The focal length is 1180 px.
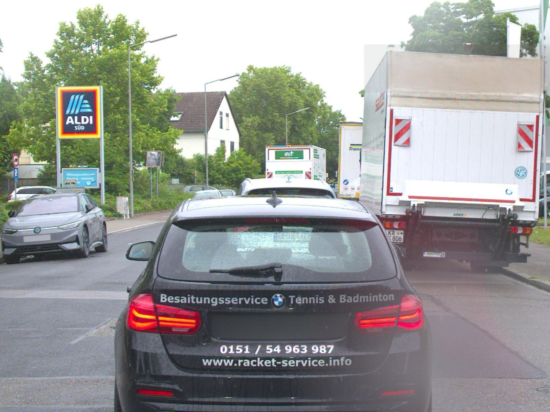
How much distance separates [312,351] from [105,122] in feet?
167

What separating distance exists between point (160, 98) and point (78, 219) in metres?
41.4

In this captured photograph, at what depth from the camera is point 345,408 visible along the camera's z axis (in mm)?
5729

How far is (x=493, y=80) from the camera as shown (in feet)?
62.2

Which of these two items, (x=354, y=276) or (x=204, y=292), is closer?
(x=204, y=292)

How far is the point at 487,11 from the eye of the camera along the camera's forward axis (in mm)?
75612

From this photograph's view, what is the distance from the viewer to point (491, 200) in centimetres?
1889

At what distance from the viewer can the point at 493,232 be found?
63.4 feet

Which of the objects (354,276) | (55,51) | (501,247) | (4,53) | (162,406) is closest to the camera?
(162,406)

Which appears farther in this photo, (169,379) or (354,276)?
(354,276)

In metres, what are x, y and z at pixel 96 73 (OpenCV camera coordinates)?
(-10.05, -7.40, 66.46)

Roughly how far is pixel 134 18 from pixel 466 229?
4740cm

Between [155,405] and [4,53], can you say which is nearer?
[155,405]

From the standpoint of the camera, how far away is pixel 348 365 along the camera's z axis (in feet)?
19.0

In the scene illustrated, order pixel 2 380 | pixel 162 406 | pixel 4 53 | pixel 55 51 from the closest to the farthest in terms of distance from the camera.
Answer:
pixel 162 406, pixel 2 380, pixel 4 53, pixel 55 51

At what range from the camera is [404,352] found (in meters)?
5.82

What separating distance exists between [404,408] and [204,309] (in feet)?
3.62

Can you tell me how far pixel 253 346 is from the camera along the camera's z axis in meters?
5.89

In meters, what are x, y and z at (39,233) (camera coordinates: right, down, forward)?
(-5.18, 0.62, 25.96)

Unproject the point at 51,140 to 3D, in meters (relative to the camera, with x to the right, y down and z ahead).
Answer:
(-12.26, -3.56, 64.53)

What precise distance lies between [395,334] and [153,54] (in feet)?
210

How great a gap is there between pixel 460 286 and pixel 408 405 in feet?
43.5

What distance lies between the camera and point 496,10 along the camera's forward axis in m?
76.4
